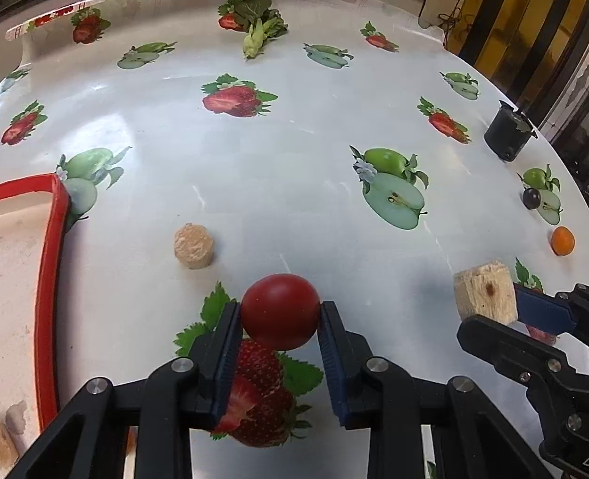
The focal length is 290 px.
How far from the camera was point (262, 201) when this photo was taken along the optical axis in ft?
0.669

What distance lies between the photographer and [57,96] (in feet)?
0.801

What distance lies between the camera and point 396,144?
273 mm

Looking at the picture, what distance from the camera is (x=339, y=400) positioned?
7.2 centimetres

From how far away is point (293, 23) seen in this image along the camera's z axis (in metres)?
0.404

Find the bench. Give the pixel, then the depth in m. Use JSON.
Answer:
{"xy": [294, 190], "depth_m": 0.214}

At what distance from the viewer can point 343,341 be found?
0.304ft

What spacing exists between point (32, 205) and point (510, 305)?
1.054ft

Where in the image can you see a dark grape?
(532,198)

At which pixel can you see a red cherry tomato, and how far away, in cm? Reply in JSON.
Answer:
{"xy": [280, 311], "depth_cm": 10.9}

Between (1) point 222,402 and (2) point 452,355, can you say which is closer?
(1) point 222,402

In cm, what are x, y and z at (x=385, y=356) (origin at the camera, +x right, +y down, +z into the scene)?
(5.6, 7.1, 16.1)

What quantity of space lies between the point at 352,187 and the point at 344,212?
0.028m

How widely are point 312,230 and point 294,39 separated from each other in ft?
1.183

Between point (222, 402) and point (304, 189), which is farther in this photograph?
point (304, 189)

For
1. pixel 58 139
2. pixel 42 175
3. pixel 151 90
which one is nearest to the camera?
pixel 42 175

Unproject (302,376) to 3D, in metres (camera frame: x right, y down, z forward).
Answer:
(0.005, 0.076, 0.148)

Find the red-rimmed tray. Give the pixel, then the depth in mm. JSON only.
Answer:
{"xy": [53, 256], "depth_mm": 134}

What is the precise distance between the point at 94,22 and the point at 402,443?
1.998 feet

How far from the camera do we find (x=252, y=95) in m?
0.274

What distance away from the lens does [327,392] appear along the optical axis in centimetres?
14.5
